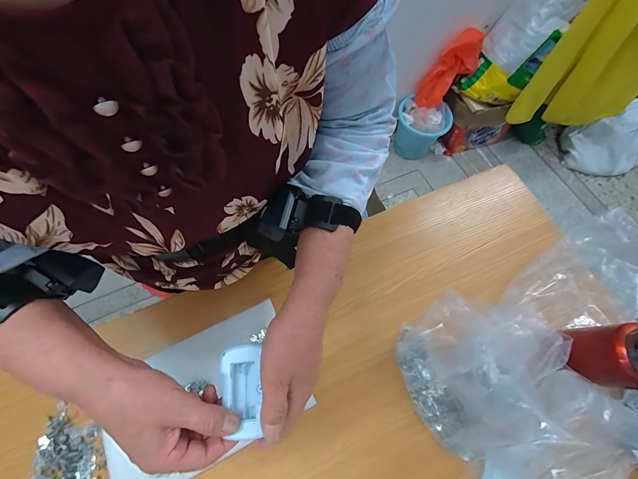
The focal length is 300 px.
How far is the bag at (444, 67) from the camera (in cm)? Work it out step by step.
Edge pixels: (482, 31), (418, 107)
Actual size: about 45.1 cm
Size in pixels = sqrt((482 - 418)^2 + (107 - 31)^2) = 99 px
Distance from the camera = focal length * actual size / size in pixels = 300 * 45.1 / 99 = 136.7 cm
